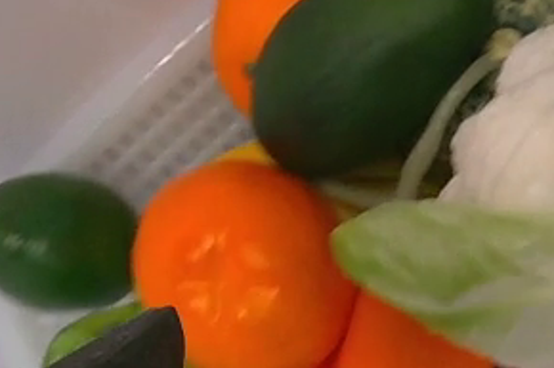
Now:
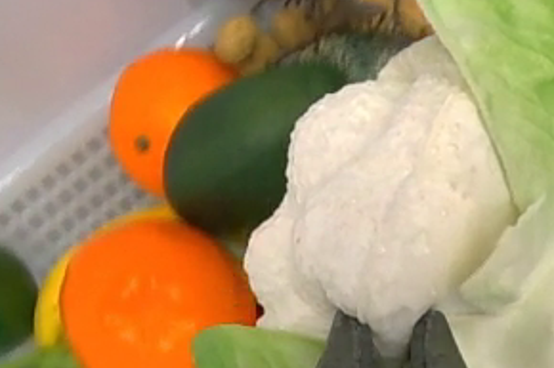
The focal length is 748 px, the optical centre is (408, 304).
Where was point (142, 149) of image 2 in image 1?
[245, 71]
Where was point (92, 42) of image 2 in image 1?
out of view
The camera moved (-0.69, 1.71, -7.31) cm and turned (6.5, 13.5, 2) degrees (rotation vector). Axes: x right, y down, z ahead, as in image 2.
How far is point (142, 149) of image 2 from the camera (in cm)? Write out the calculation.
In image 1: (245, 71)
Lens distortion: small
Without the rotation = (245, 71) rotated by (-6.5, -13.5, -2) degrees = (47, 155)
Disparity in x = 47 - 142 = -95 px
Pixels from centre = 47 - 408 = -361 px
Depth = (focal length * move right - pixels from centre * move ahead) / disparity = (748 * (-0.69) - (-361) * (-7.31)) / (-95) = (-516.12 - 2638.91) / (-95) = -3155.03 / (-95) = 33.2 cm
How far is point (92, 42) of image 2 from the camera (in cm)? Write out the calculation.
In image 1: out of view, so can't triangulate
Estimated depth ~ 34.4 cm
